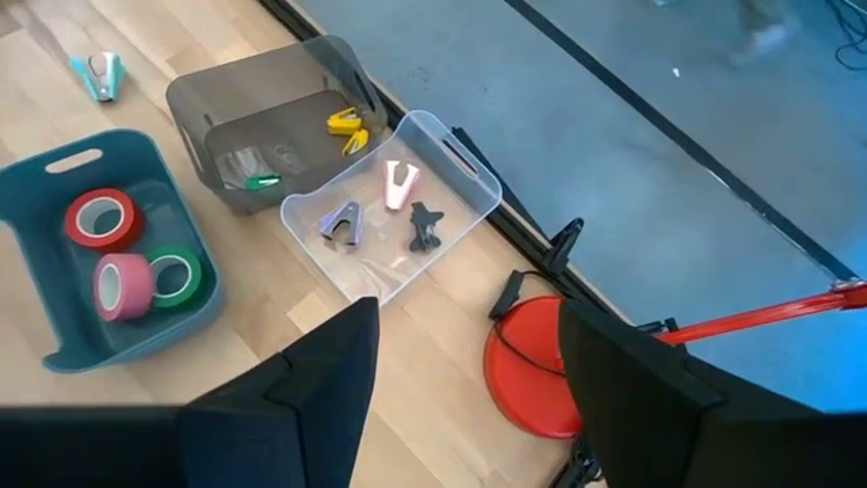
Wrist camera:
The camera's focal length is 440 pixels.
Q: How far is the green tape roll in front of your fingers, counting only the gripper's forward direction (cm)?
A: 30.4 cm.
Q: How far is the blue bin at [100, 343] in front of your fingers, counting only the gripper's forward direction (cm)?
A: 25.5 cm.
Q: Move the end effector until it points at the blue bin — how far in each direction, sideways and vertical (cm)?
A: Left by 32.3 cm, down by 17.8 cm.
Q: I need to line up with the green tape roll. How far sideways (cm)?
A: Left by 27.0 cm.
